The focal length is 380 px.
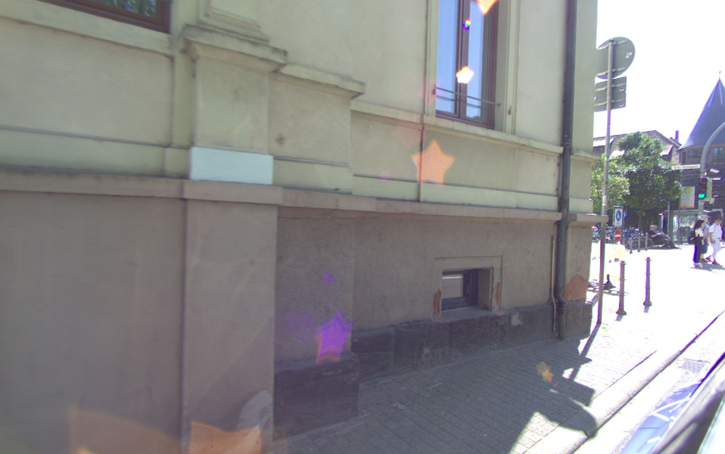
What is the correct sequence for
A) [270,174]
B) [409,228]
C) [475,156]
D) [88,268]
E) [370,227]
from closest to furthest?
[88,268]
[270,174]
[370,227]
[409,228]
[475,156]

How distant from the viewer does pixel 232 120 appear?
2248 millimetres

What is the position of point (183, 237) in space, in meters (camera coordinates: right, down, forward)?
(-0.97, 0.06, 2.07)

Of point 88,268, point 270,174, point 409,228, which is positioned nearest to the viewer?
point 88,268

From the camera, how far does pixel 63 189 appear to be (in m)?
1.78

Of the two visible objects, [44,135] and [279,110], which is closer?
[44,135]

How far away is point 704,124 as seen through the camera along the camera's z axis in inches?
2000

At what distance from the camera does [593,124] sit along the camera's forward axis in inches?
216

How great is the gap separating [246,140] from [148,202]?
2.15ft

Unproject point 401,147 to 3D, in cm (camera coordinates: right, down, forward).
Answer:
(37, -73, 366)

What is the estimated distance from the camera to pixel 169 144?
7.14 ft

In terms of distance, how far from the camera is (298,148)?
104 inches

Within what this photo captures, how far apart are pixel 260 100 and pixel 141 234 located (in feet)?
3.30

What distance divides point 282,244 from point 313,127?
828 millimetres

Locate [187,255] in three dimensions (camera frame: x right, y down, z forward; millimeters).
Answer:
(-950, 148, 2078)

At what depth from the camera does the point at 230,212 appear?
2206mm

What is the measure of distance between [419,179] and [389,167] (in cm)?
37

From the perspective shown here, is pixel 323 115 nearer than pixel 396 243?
Yes

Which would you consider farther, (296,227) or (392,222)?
(392,222)

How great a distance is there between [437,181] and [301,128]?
169 centimetres

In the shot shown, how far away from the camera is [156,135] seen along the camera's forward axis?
2182mm

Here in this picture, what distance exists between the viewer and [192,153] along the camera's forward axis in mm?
2132

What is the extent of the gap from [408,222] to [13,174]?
2.81 metres
